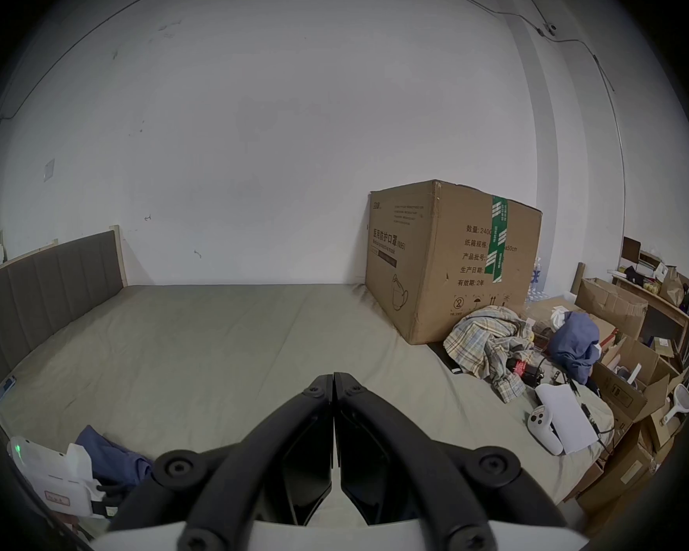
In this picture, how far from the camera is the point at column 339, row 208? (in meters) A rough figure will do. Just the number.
1.11
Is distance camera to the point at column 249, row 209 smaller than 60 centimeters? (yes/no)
no
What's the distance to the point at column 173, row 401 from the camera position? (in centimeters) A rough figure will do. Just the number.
34
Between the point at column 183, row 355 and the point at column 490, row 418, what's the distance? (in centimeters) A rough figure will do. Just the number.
80
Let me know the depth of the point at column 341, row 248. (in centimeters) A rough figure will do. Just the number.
117
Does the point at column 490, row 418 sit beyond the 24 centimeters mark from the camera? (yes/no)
yes
